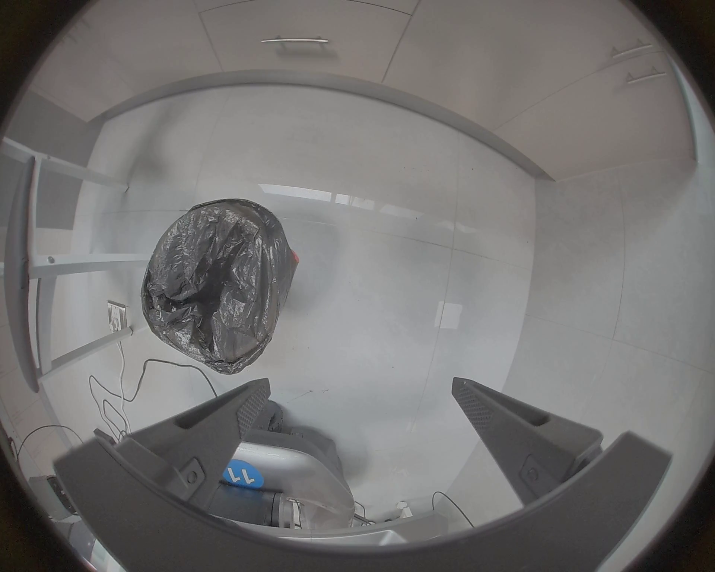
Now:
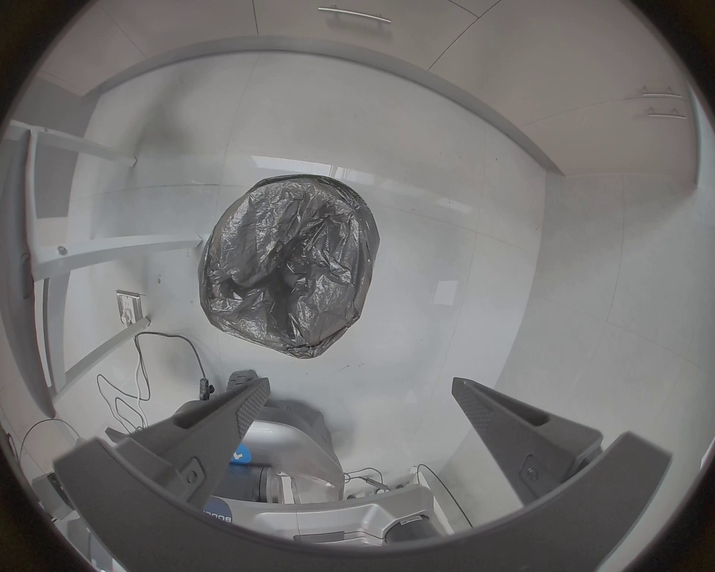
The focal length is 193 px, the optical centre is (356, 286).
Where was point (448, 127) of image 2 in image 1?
[415, 140]
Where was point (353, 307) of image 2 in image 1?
[261, 325]
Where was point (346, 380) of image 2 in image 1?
[310, 406]
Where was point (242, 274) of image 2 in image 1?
[172, 289]
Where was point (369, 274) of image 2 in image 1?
[277, 292]
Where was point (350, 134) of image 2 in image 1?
[308, 157]
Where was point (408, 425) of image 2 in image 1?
[388, 458]
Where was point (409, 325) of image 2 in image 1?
[376, 351]
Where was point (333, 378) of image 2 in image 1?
[296, 402]
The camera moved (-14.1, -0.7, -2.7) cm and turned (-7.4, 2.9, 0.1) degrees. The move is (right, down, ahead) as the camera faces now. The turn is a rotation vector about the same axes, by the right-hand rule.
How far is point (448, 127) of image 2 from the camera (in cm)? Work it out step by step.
Same point in image 1: (415, 140)
Lens distortion: too large to triangulate
Depth ≈ 48.8 cm
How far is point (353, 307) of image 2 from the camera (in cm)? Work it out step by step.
Same point in image 1: (261, 325)
Lens distortion: too large to triangulate
Depth ≈ 27.9 cm
